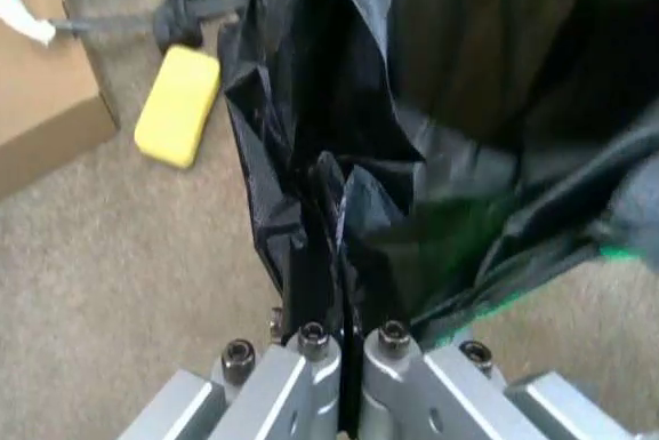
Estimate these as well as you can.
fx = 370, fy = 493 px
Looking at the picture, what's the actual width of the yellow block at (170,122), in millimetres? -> ~77 mm
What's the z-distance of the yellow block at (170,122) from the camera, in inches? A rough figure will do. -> ~19 in
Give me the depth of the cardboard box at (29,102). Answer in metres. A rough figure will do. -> ~0.42 m
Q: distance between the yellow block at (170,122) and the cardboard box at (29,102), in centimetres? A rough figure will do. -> ~16 cm
